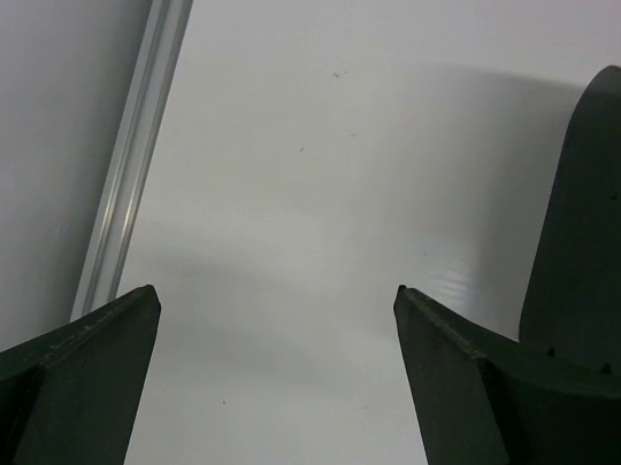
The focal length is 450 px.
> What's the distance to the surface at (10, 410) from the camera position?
0.070 m
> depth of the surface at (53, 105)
0.376 m
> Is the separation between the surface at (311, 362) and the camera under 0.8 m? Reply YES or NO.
YES
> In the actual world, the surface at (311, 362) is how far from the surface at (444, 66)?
0.248 m
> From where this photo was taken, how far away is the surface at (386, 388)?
0.327 m
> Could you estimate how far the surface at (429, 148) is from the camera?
0.344 m
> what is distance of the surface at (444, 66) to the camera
0.350 m
